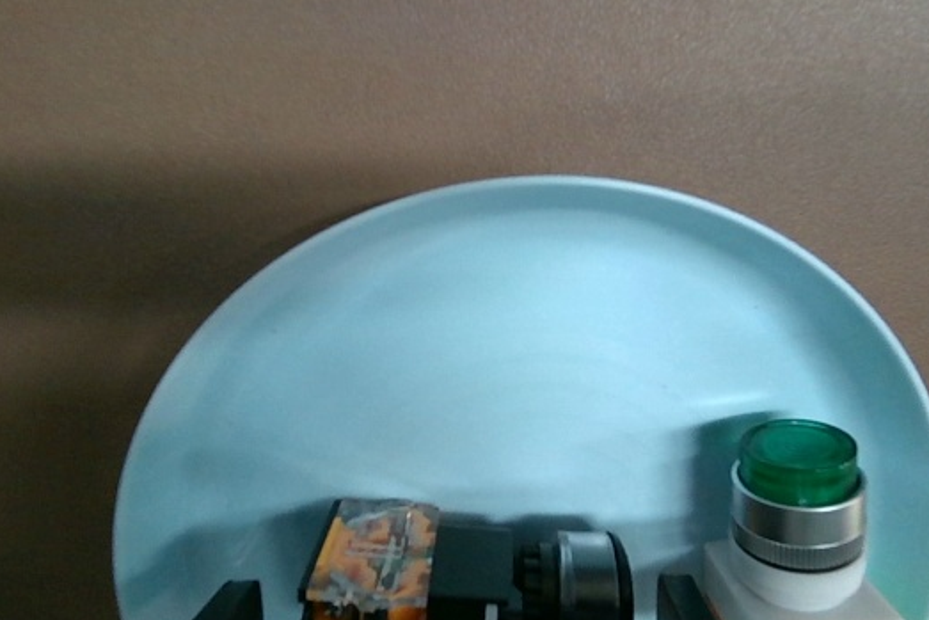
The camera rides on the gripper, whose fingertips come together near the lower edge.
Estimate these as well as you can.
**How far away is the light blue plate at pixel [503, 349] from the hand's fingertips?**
Approximately 6.2 cm

